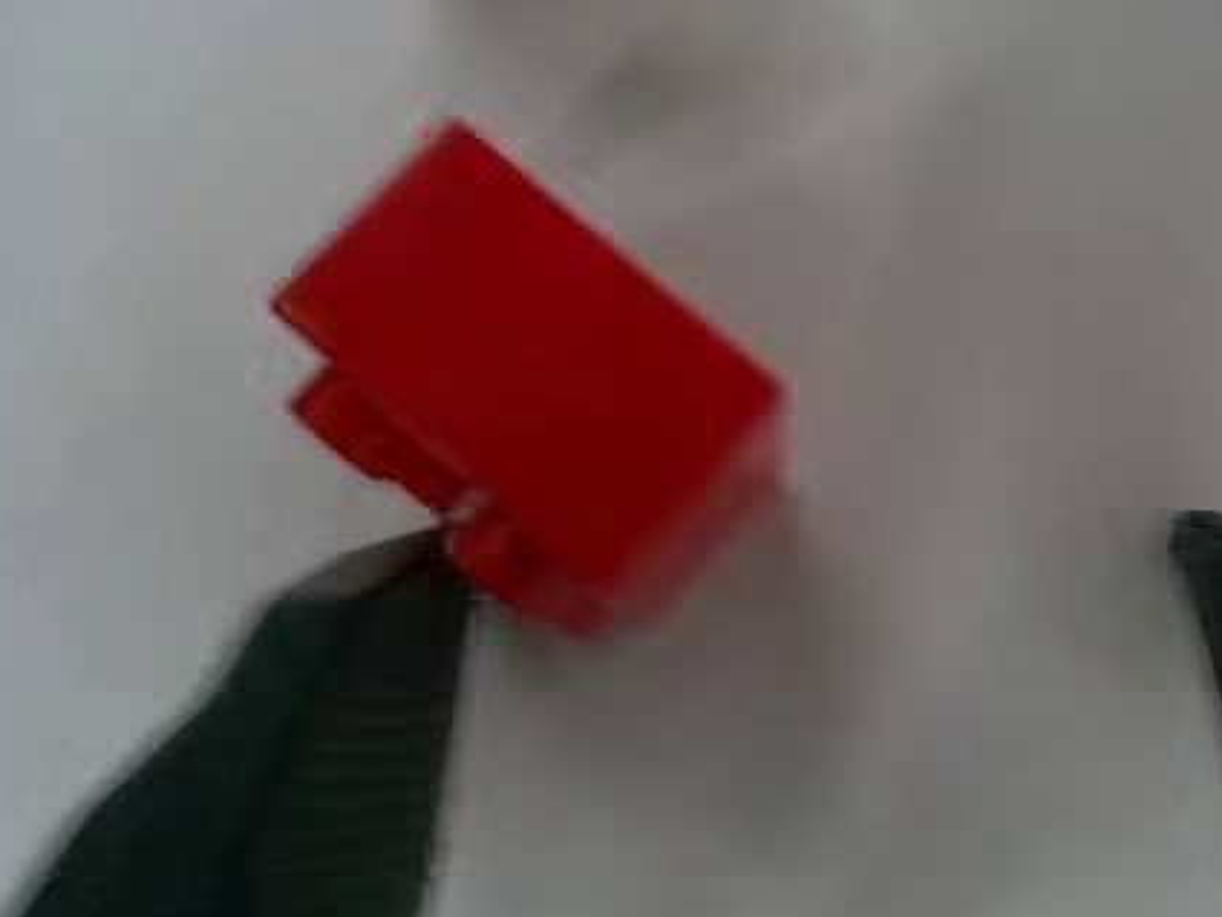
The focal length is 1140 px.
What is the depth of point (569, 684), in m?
0.104
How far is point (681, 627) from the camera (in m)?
0.106
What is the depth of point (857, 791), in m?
0.103
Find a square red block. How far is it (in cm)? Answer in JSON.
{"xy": [514, 376], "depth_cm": 8.5}
